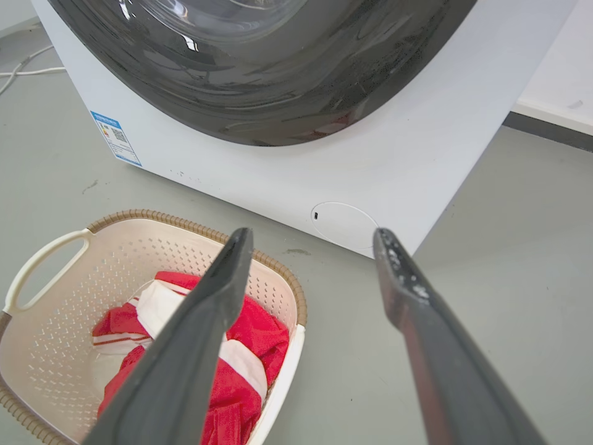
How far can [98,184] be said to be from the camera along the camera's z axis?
66.5 centimetres

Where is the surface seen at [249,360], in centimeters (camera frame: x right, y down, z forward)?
(-6.0, 17.6, 39.0)

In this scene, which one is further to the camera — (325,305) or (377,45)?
(325,305)

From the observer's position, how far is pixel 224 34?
0.327m

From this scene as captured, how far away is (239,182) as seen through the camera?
53.1 centimetres

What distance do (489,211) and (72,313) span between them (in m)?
0.768

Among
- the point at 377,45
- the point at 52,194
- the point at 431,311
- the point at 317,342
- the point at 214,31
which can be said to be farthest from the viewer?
the point at 52,194

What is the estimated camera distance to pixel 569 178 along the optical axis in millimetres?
709

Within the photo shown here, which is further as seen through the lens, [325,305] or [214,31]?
[325,305]

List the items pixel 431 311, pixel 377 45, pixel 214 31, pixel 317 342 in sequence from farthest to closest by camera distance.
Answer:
pixel 317 342 → pixel 214 31 → pixel 377 45 → pixel 431 311

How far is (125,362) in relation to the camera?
415 mm

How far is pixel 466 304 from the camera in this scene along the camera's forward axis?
20.21 inches

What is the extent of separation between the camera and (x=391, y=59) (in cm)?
22.9

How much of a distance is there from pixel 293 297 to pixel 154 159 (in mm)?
417

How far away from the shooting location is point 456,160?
325mm

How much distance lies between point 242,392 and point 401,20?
403 millimetres

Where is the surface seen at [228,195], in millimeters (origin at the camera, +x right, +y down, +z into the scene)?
(-129, -51, 580)

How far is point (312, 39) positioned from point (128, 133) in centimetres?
44.5

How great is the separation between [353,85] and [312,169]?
0.588 feet

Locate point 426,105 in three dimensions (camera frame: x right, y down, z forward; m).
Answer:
(0.128, -0.115, 0.295)

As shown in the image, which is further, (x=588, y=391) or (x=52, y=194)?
(x=52, y=194)

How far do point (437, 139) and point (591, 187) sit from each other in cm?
68.0

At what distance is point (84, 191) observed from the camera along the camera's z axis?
65.1 cm
